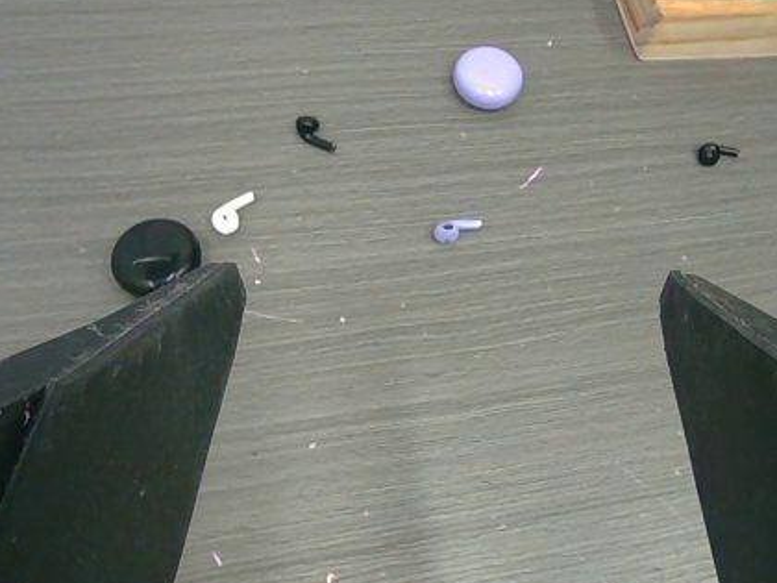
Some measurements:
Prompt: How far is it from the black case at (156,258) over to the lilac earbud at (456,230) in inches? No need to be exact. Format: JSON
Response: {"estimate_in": 7}

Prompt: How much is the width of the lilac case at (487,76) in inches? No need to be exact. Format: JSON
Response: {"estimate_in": 2}

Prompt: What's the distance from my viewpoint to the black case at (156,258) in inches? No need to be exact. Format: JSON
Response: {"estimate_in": 16}

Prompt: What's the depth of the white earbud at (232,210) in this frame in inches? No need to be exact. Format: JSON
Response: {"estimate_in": 17}

